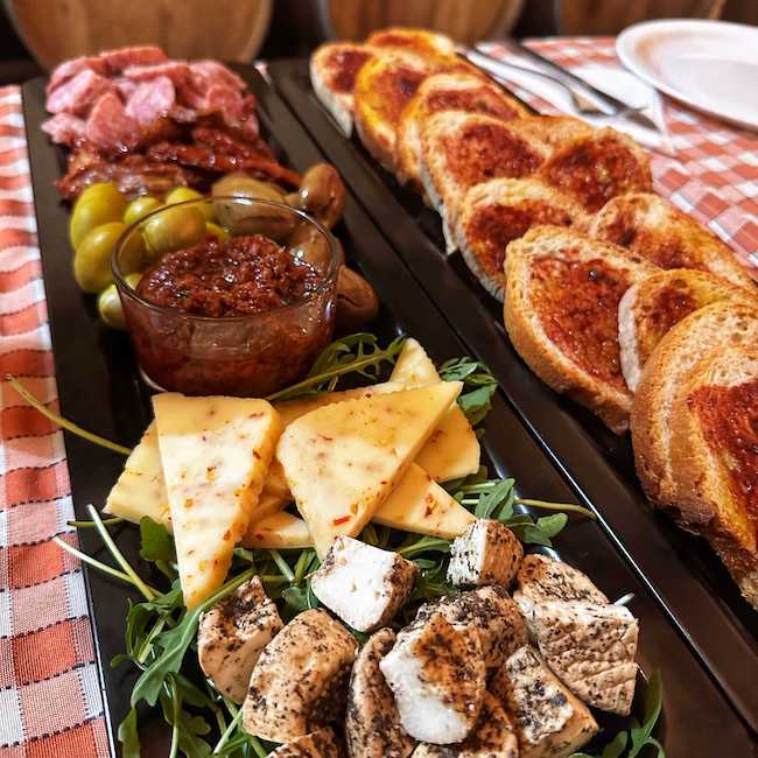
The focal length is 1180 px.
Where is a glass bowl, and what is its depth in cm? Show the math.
Position in the image: (229, 337)
Opposite edges: (126, 316), (334, 290)
Size in pixels = √((334 - 126)² + (316 - 290)²) = 210 px
Physical size ≈ 6.8 cm
Distance = focal length · physical size / size in pixels = 1180 · 6.8 / 210 = 38.2 cm
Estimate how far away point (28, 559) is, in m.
0.350
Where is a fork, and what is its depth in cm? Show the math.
Position in the image: (576, 95)
Opposite edges: (457, 48), (658, 130)
Size in pixels = √((658 - 457)² + (130 - 48)²) = 217 px
Physical size ≈ 10.6 cm
Distance = focal length · physical size / size in pixels = 1180 · 10.6 / 217 = 57.6 cm
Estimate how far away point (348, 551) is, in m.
0.324
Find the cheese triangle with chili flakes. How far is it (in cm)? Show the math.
Position in the image: (211, 479)
Opposite edges: (195, 605), (220, 398)
Size in pixels = √((220 - 195)² + (605 - 398)²) = 209 px
Physical size ≈ 6.2 cm
Distance = focal length · physical size / size in pixels = 1180 · 6.2 / 209 = 35.0 cm
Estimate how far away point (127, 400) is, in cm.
39.7
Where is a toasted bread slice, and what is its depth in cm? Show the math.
Position in the image: (571, 315)
Opposite edges: (546, 226), (616, 432)
Size in pixels = √((616 - 546)² + (432 - 226)²) = 218 px
Physical size ≈ 7.7 cm
Distance = focal length · physical size / size in pixels = 1180 · 7.7 / 218 = 41.7 cm
